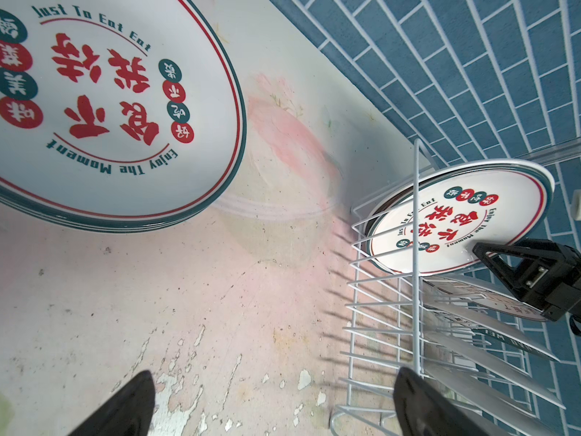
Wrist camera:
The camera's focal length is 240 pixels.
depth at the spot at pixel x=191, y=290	8 in.
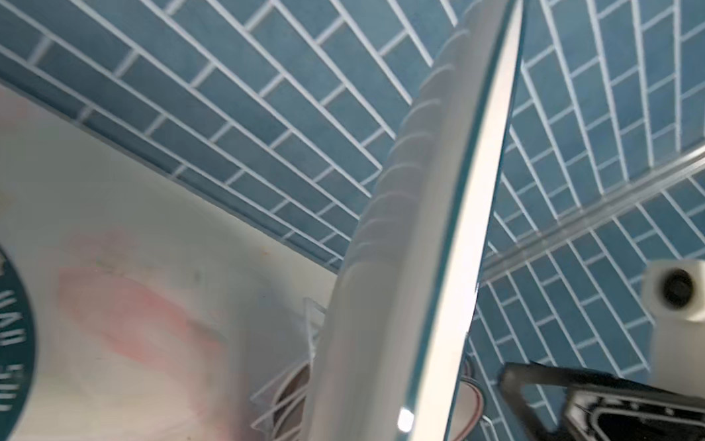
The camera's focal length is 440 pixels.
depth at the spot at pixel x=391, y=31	20 in.
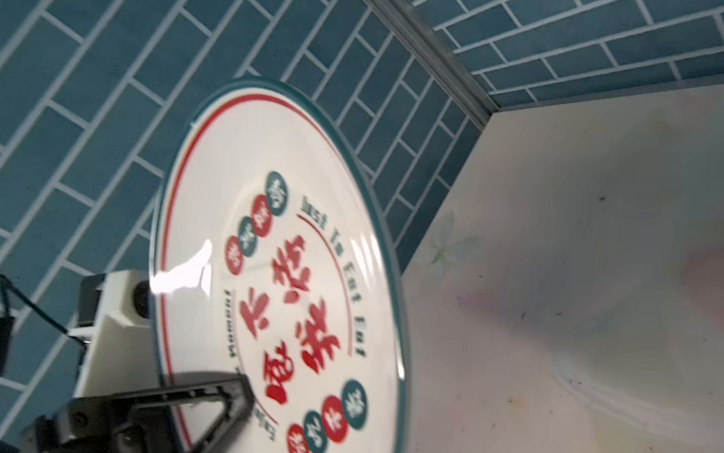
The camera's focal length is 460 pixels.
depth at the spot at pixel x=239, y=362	9 in.
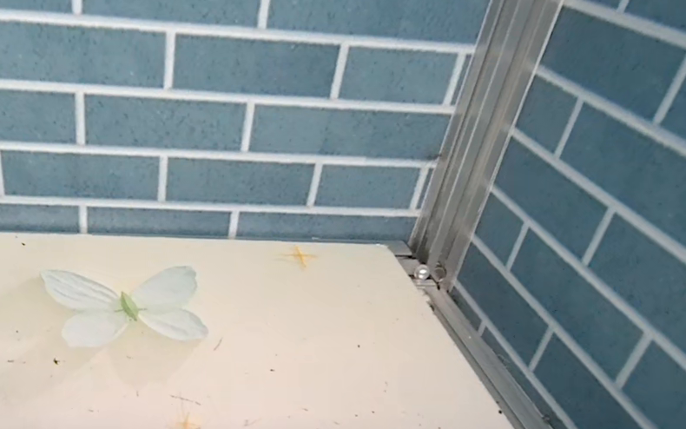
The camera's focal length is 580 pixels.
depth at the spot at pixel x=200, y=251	17 in.
